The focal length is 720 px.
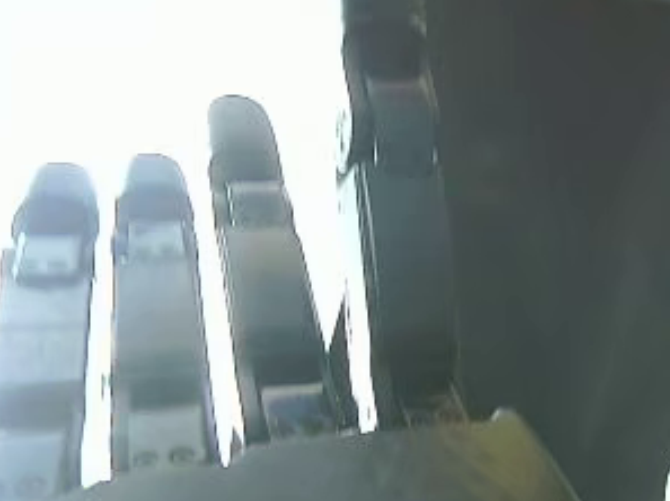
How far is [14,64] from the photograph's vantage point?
1.598 ft

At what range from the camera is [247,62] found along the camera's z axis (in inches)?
20.83

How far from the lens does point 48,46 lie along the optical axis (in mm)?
491

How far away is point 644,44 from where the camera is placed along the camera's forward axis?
73.9cm

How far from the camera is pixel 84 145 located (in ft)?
1.662

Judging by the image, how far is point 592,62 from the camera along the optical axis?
0.732 metres

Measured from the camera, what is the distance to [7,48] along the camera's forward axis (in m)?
0.484

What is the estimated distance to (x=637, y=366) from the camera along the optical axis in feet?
2.493

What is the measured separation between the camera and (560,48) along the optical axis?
0.706m
